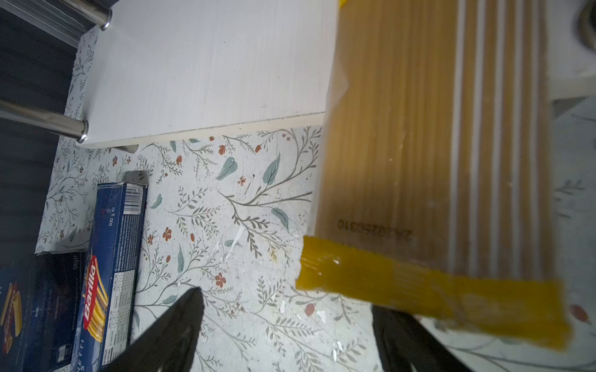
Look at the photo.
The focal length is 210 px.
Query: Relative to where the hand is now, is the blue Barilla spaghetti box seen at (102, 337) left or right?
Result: Left.
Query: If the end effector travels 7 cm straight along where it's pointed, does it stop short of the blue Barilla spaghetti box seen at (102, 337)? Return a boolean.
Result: True
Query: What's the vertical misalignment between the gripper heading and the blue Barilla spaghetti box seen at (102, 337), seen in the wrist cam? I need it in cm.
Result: 18.3 cm down.
